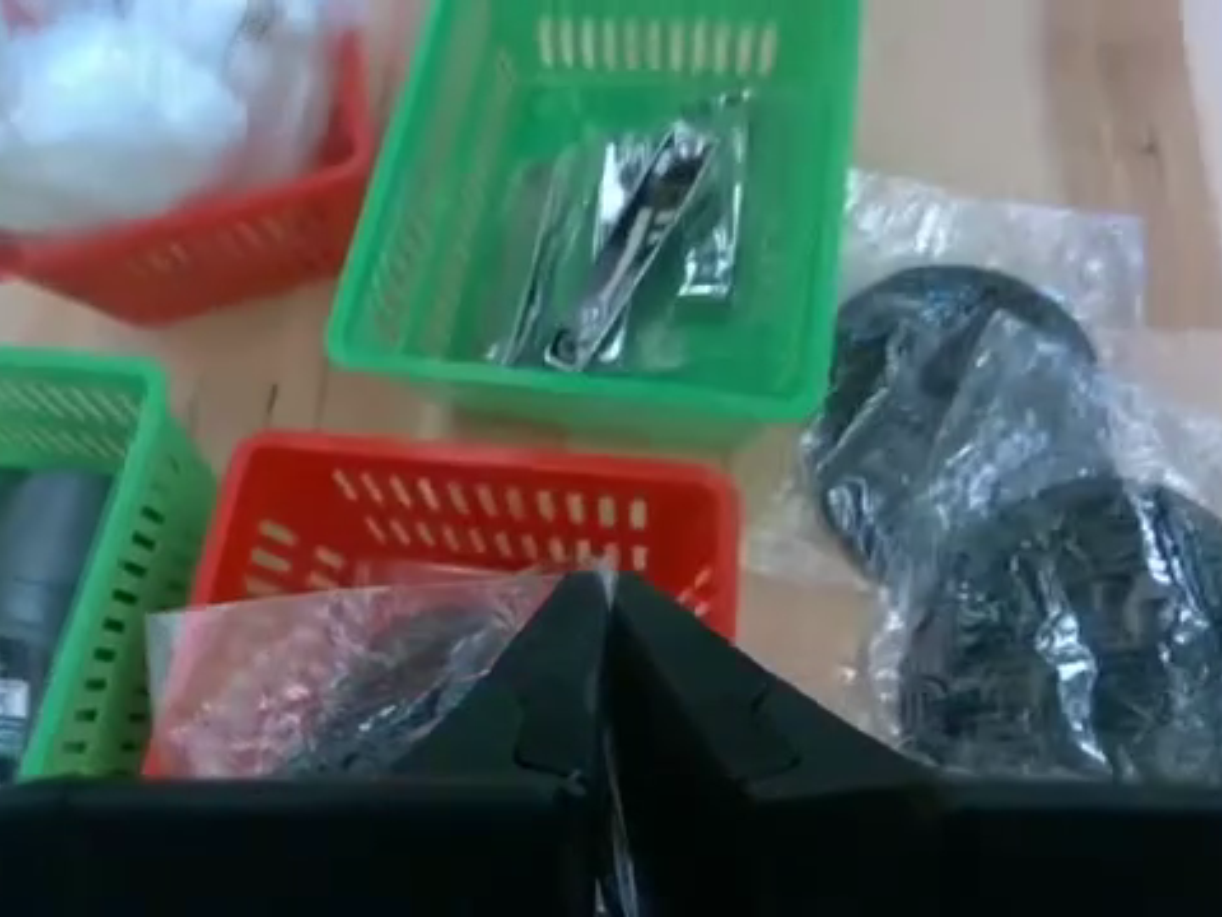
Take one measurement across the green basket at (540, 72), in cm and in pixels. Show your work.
Actual size ≈ 11.2 cm
Opposite edges: (371, 184), (838, 228)
Size in the image = √((838 - 371)² + (228 - 184)²) = 469 px
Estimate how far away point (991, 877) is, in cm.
3.6
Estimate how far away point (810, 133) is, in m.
0.214
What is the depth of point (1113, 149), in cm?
24.2
